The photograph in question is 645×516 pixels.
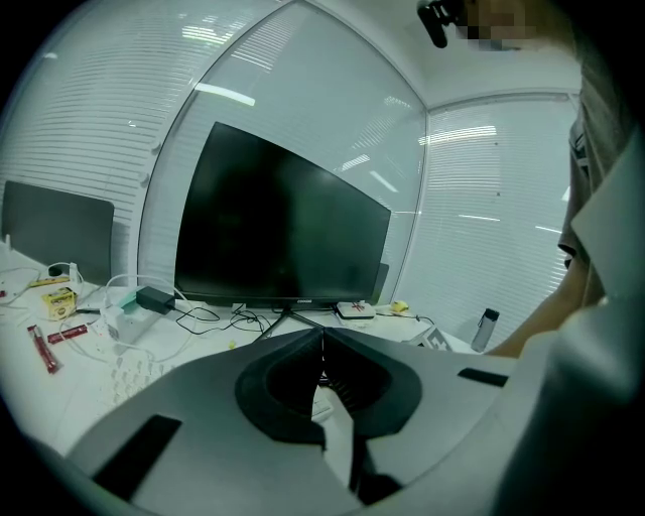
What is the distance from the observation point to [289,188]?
325mm

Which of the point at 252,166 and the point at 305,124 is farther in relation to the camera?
the point at 305,124

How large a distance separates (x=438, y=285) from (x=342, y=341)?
3.253 ft

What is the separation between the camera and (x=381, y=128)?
2.089ft

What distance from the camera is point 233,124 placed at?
33.9 centimetres

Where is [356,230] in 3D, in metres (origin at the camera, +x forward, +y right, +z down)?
(0.468, 0.107, -0.081)

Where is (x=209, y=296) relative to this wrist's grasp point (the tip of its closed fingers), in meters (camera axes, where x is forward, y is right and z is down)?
(0.157, -0.241, 0.031)

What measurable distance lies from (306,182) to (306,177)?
12 mm

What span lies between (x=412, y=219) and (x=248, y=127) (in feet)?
3.343

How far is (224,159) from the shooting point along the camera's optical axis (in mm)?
237

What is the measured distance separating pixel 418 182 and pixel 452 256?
0.547 meters

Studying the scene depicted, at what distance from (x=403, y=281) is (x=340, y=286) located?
699 millimetres

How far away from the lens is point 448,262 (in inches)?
29.61

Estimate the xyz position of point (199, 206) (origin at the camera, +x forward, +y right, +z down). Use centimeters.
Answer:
(23.1, -22.9, -9.3)

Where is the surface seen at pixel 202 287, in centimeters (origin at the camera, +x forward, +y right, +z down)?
(25.8, -24.2, 6.4)

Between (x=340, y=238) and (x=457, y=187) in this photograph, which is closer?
(x=340, y=238)

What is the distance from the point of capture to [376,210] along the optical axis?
508 mm

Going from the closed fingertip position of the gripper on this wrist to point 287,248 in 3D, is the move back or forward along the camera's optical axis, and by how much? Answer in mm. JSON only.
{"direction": "forward", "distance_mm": 242}

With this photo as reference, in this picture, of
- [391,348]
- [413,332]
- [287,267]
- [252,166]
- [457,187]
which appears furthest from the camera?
[457,187]

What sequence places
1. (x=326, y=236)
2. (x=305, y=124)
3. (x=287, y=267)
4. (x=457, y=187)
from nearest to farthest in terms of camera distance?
(x=287, y=267) → (x=326, y=236) → (x=305, y=124) → (x=457, y=187)

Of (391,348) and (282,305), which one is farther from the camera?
(282,305)

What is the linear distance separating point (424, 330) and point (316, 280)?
25.26 inches

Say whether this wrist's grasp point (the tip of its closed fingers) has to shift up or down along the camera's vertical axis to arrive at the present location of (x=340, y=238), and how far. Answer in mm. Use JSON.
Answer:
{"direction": "up", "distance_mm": 105}

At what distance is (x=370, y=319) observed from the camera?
0.571m

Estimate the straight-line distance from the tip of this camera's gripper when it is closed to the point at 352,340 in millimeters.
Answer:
32

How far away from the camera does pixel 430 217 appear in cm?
86.4

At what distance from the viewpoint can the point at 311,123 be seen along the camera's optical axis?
1.516 feet
